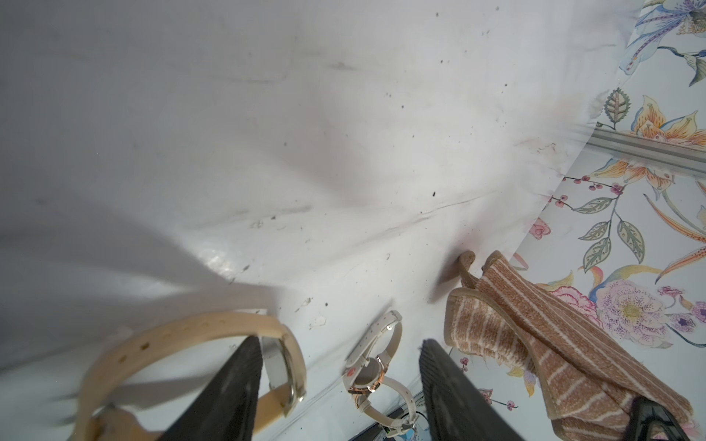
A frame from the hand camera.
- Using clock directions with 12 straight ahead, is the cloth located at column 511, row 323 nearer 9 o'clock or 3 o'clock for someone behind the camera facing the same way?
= 3 o'clock
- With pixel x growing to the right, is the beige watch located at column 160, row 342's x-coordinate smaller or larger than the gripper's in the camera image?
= smaller
